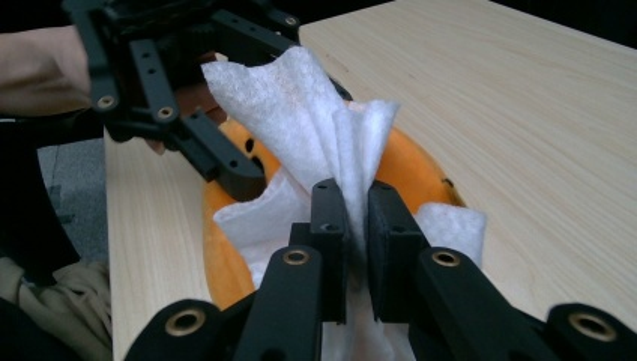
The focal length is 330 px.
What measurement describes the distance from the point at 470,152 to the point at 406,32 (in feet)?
0.873

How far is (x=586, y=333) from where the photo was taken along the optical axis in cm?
5.1

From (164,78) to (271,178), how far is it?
2.61 inches

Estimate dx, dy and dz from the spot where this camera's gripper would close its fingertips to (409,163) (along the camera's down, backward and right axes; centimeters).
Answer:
(-1.3, -1.7, 2.7)

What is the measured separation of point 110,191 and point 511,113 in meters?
0.386

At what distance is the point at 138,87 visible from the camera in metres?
0.155

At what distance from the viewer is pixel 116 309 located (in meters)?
0.212

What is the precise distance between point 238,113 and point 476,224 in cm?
8.6

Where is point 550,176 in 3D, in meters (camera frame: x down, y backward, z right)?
(-0.003, -0.262, 0.188)

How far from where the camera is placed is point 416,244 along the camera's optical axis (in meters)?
0.072

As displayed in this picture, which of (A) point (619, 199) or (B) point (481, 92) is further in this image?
(B) point (481, 92)

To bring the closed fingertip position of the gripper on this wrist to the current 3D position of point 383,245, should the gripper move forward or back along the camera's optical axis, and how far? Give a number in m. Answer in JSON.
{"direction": "back", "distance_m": 0.039}

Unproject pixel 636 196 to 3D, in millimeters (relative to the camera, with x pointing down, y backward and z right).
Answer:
(12, -242, 236)

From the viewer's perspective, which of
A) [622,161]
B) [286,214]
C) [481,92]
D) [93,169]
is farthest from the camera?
[93,169]

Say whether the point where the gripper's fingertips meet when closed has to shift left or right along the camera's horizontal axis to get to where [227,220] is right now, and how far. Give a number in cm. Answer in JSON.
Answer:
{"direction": "left", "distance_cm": 3.8}

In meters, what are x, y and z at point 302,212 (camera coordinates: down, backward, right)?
(0.011, -0.108, -0.005)

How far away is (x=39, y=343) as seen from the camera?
23.5 centimetres

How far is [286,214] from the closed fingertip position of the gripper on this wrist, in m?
0.021

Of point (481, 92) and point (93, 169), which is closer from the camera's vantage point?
point (481, 92)

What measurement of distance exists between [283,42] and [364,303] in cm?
13.2

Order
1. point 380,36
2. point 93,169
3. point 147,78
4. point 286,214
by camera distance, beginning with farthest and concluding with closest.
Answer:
point 93,169 > point 380,36 > point 147,78 > point 286,214

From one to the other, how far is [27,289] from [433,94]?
0.435 m

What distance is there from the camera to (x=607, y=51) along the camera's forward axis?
15.42 inches

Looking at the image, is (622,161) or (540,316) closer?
(540,316)

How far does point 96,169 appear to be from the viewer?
1.336m

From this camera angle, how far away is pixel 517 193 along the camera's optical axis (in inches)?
9.94

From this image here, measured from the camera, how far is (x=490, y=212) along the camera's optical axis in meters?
0.242
